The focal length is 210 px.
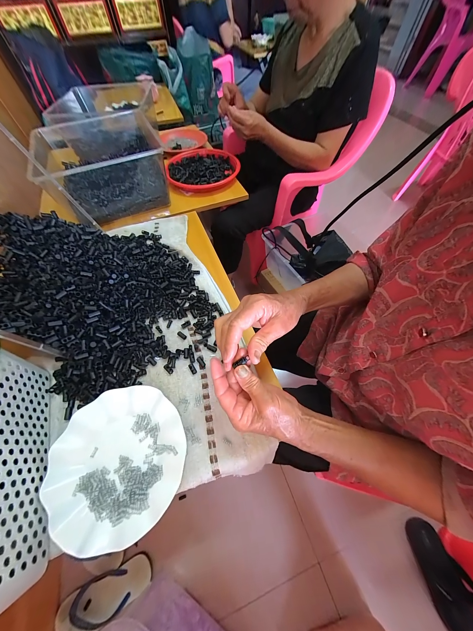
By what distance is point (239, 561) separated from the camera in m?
0.597

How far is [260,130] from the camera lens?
2.133 ft

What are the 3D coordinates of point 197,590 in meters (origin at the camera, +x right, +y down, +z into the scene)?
(-0.104, 0.736, 0.560)

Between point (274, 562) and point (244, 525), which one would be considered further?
point (244, 525)

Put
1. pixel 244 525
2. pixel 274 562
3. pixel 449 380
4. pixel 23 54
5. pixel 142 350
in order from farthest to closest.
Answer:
pixel 23 54 > pixel 244 525 > pixel 274 562 > pixel 142 350 > pixel 449 380

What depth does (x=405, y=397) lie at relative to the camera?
25.5cm

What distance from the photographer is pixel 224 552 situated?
0.609m

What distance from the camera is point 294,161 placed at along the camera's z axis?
2.349 feet

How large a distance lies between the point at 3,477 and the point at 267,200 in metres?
0.890

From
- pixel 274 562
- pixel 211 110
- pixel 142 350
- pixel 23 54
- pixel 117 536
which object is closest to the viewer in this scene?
pixel 117 536

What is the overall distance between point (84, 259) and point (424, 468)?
61.7 cm

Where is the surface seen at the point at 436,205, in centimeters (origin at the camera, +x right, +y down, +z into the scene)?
(21.4, -11.7, 22.3)

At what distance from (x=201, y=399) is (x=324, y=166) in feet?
2.768

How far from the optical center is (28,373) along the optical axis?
1.044ft

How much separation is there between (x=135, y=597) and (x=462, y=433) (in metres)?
0.860

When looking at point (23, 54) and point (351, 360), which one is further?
point (23, 54)

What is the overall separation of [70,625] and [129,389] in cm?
70.6

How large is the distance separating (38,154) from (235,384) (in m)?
0.861

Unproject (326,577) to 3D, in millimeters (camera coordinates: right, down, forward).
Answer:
(242, 704, 564)

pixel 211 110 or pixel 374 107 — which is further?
pixel 211 110

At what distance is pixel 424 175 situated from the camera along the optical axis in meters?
1.385

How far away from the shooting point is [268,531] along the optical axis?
0.638 metres

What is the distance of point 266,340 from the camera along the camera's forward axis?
0.274 metres
